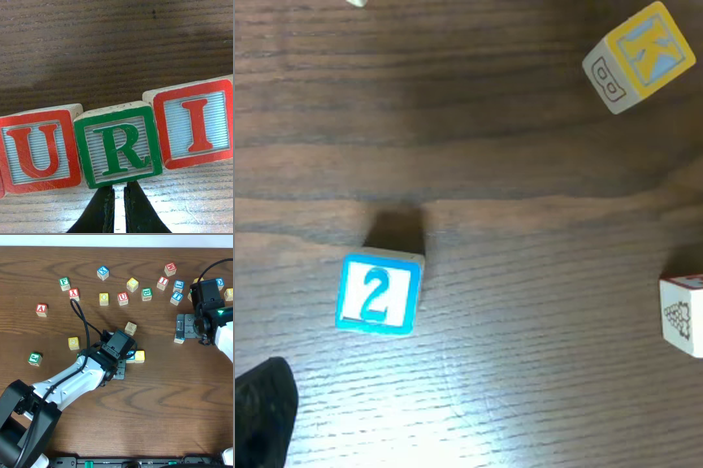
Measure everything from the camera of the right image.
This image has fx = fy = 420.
what's the side-to-side gap from the fingers to the pale cube at x=697, y=312
right 8.5 cm

Along the gripper's axis, how far is the pale cube at x=697, y=312 ahead of the jaws?
7.8 cm

